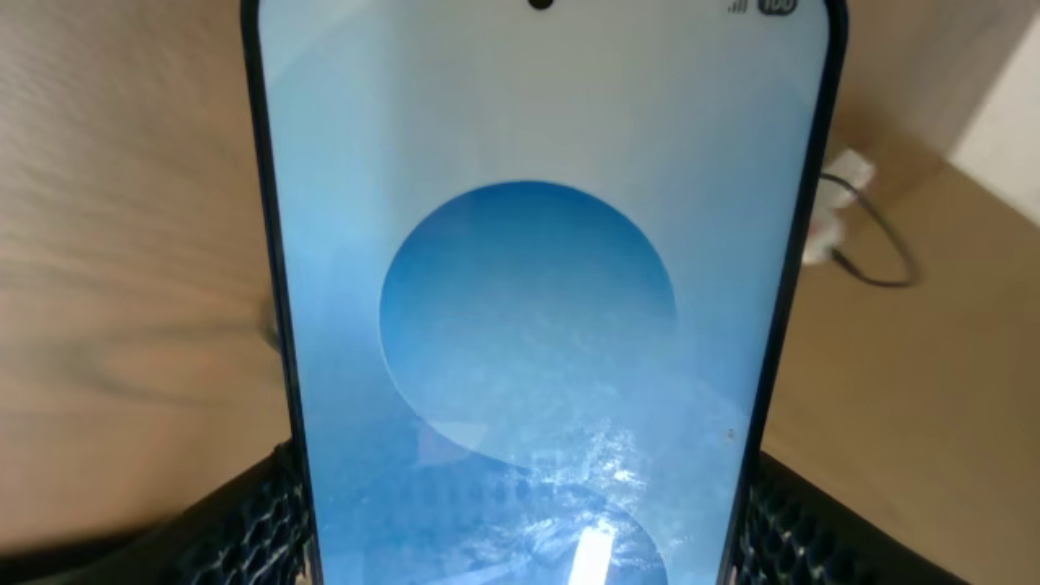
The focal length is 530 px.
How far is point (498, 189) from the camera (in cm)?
7.2
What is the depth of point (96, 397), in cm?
21.9
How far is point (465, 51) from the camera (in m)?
0.065
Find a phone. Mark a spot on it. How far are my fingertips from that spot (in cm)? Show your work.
Where the fingertips would meet: pixel (519, 480), depth ≈ 9.5 cm
Phone: pixel (543, 156), depth ≈ 7.0 cm
Ahead = object depth − fingertip depth = 7.0 − 9.5 = -2.5 cm
Right of the fingertips ≈ 0.3 cm
Down from the fingertips ≈ -5.2 cm
Total distance = √(ahead² + right² + down²) = √((-2.5)² + 0.3² + (-5.2)²) = 5.8 cm
